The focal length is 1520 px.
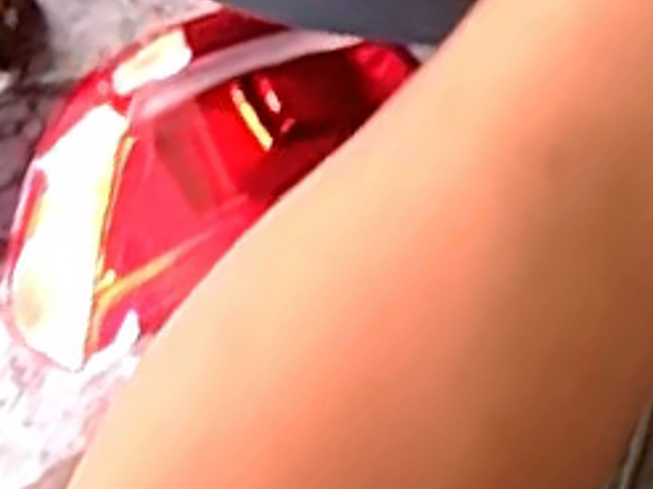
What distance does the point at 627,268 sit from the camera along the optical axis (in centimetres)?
31.5

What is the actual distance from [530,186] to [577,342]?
0.117ft

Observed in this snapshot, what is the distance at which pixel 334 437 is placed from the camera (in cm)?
31.5

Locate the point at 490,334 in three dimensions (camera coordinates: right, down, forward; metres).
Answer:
(0.034, 0.019, 0.315)

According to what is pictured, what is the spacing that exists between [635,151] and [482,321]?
47 mm

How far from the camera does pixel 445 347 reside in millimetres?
314

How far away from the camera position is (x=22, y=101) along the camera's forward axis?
3.421 feet

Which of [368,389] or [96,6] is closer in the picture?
[368,389]

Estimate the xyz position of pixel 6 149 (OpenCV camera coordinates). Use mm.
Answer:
(-209, -63, 1032)

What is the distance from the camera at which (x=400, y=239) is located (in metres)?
0.31

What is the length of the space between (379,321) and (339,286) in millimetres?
11

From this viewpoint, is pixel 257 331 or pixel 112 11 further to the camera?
pixel 112 11

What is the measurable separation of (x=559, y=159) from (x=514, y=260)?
0.075ft

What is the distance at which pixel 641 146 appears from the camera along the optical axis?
1.002ft

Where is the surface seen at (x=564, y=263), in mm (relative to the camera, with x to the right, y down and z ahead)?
(49, 4, 312)

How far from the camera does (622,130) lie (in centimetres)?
30.5

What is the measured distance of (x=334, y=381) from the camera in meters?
0.31

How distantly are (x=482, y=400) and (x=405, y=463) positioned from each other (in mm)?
21

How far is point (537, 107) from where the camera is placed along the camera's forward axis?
308mm
